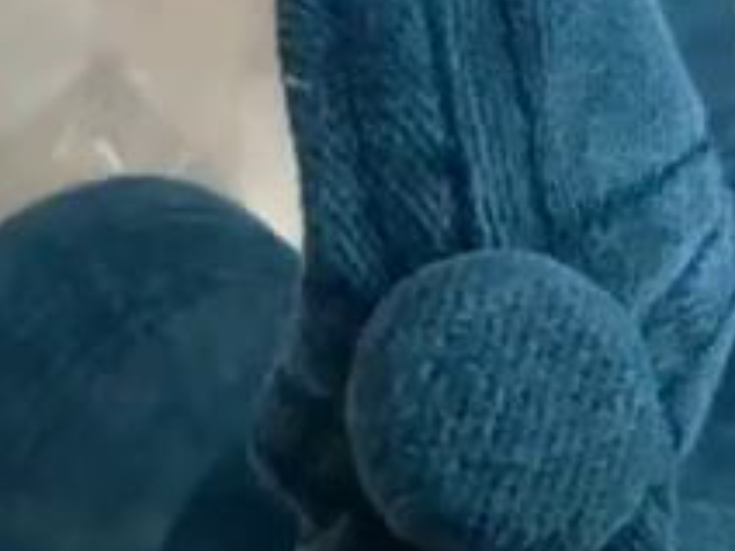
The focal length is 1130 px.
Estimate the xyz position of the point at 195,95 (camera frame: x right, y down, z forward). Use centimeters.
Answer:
(-4.7, -4.9, 32.1)

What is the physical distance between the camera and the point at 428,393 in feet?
0.221

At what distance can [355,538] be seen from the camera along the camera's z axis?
0.240ft

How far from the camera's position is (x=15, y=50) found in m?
0.302

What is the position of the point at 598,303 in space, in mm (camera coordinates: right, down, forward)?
(14, 2, 70)

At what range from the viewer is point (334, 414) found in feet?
0.245

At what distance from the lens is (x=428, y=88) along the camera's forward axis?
0.077m

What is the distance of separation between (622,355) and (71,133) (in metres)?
0.257

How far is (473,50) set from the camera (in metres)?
0.079

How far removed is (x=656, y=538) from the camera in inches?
2.70

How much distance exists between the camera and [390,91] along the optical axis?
0.077 m

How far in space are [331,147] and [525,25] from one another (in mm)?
16
